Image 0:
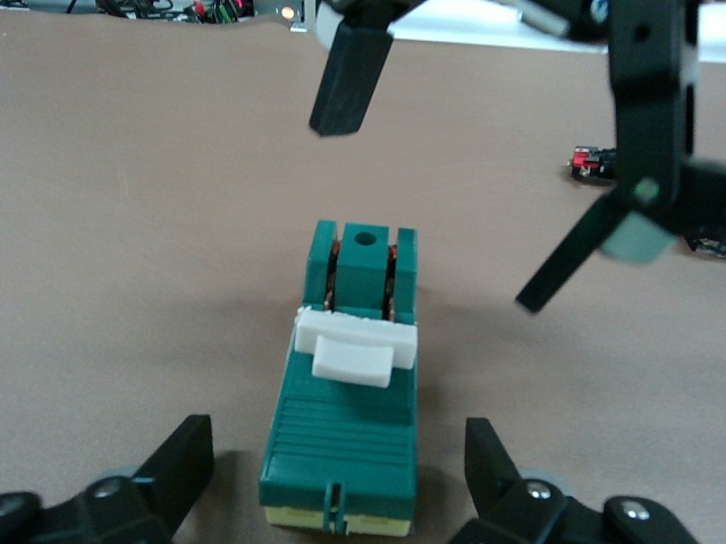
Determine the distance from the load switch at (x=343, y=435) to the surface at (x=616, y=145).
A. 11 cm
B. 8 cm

A.

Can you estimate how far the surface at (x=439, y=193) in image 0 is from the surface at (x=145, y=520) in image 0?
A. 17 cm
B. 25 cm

B.

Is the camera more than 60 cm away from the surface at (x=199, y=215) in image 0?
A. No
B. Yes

A.

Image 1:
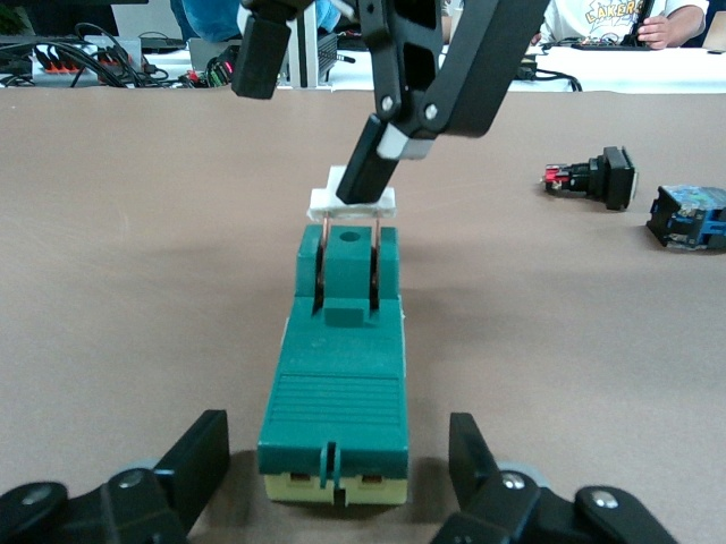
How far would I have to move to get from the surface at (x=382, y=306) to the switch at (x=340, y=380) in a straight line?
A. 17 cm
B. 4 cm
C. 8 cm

B.

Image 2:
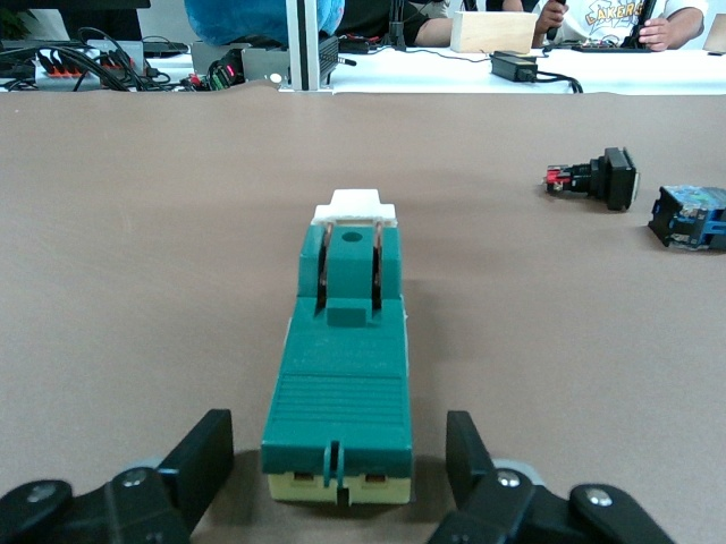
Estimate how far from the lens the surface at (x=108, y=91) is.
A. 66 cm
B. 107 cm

A.

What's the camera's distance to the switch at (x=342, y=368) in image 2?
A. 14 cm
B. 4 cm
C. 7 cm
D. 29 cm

A.

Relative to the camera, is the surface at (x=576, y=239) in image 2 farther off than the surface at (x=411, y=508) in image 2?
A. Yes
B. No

A.

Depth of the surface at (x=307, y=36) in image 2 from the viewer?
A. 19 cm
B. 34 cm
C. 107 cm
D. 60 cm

D.

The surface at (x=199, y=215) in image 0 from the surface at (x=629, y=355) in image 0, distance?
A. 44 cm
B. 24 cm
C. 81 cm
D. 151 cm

B.

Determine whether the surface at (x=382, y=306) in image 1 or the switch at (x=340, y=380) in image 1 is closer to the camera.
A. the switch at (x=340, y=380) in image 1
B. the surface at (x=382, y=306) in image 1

A.

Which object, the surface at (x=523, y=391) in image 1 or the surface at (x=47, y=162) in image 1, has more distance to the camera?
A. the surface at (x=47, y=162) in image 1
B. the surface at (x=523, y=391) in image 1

A.

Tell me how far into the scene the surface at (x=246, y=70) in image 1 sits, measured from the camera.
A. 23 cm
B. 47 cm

A.

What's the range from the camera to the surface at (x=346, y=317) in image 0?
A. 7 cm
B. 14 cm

B.

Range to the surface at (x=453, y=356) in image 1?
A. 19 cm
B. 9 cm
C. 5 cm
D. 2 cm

A.

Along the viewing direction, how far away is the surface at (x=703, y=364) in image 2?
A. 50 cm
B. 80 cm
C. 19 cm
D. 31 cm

C.

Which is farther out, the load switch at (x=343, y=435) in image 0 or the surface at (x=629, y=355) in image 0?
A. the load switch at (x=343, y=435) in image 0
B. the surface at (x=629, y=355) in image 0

B.

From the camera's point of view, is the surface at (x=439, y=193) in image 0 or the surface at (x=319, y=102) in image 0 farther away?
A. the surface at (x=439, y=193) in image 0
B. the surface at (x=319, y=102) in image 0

A.

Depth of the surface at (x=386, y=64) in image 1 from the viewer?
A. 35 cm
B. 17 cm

B.

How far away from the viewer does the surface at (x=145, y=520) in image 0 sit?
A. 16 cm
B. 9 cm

B.

